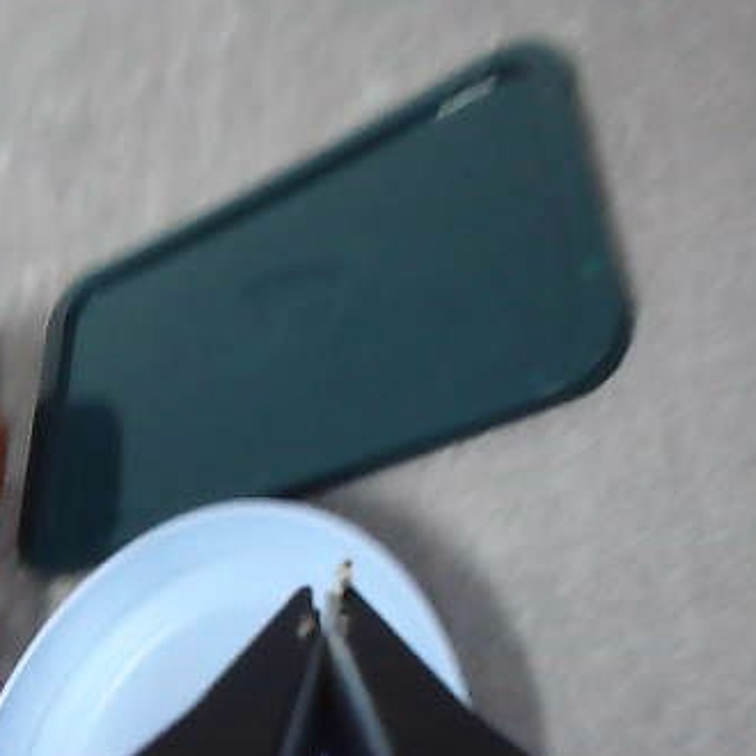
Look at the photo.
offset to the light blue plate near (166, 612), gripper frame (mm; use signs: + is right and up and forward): [-57, -128, 214]
